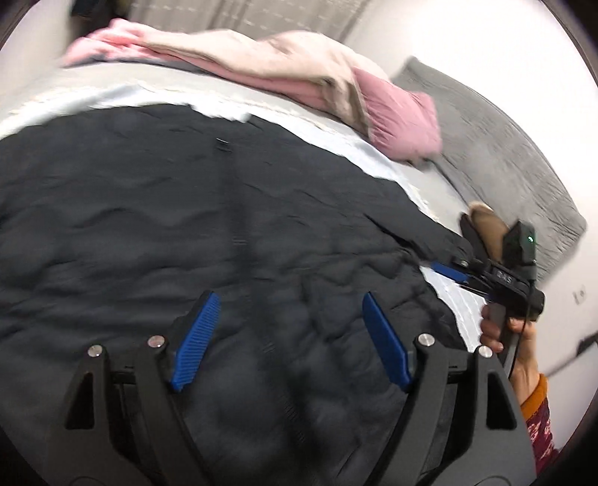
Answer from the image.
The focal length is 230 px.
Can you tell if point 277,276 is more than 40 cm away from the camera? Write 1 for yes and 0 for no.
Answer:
0
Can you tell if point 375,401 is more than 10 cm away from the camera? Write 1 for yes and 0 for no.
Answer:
1
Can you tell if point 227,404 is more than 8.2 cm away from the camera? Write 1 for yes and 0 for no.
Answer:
1
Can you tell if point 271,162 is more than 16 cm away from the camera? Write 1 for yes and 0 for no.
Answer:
1
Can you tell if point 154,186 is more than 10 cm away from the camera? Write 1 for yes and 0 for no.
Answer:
1
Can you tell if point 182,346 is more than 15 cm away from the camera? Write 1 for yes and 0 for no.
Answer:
0
